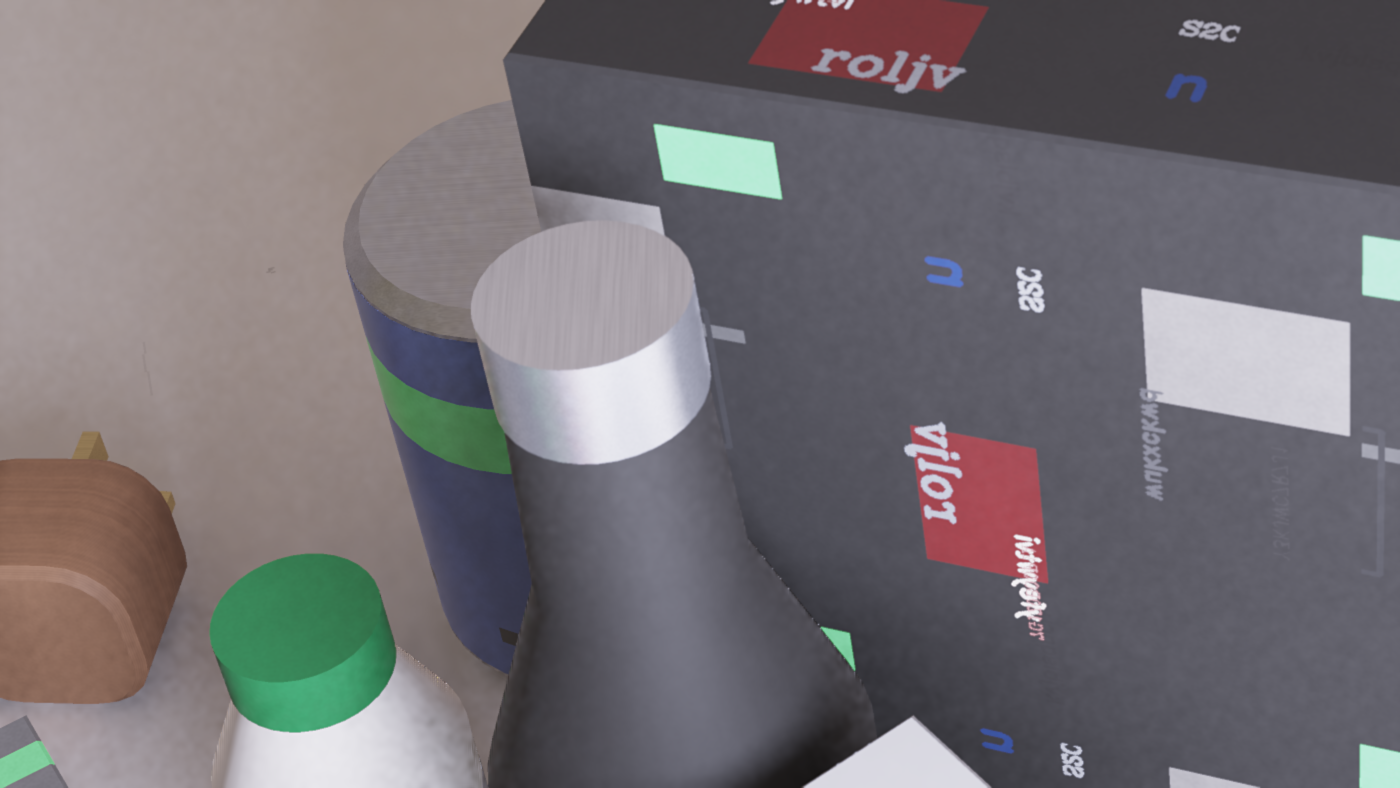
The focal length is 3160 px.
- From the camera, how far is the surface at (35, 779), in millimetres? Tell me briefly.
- The scene depth at the surface at (35, 779) is 594mm.
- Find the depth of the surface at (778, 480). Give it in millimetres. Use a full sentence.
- From where the picture was taken, the surface at (778, 480) is about 482mm away.
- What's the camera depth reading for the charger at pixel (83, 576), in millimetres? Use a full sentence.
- From the lens, the charger at pixel (83, 576) is about 669mm away.
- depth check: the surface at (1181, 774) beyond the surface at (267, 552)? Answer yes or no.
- no
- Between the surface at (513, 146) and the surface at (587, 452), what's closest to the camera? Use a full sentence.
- Of the surface at (513, 146) and the surface at (587, 452), the camera is closer to the surface at (587, 452).
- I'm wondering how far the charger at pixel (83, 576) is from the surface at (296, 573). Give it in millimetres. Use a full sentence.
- The surface at (296, 573) and the charger at pixel (83, 576) are 134mm apart.
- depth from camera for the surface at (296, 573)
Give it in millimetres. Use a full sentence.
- The estimated depth of the surface at (296, 573) from the camera is 550mm.
